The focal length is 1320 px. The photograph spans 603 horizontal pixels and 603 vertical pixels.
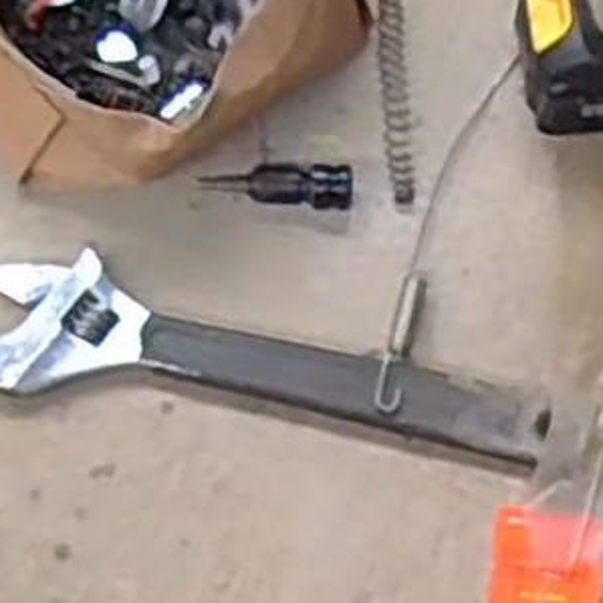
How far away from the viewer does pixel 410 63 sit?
0.677 meters

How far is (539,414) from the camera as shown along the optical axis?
0.602 meters

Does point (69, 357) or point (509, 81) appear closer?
point (69, 357)

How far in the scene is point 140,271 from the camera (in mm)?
635

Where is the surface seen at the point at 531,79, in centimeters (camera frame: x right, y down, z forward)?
(11.0, -10.6, 63.6)

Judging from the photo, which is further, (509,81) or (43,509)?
(509,81)

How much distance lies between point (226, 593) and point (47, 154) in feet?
0.739

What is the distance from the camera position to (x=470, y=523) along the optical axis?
597 millimetres

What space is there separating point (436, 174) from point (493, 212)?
34 millimetres

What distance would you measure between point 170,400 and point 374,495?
0.342 feet

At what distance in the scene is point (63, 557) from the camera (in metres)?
0.592

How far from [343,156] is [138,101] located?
0.344 feet

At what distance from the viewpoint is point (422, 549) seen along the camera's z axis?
1.947 feet

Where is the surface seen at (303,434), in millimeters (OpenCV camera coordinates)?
(1, 62, 610)

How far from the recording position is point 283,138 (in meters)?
0.658

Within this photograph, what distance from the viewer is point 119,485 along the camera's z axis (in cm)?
60.3

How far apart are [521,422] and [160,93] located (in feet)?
0.792

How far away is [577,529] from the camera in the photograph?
0.595 metres

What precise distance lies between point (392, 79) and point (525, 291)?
0.428 ft

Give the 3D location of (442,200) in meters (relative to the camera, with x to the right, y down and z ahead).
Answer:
(0.070, -0.049, 0.651)
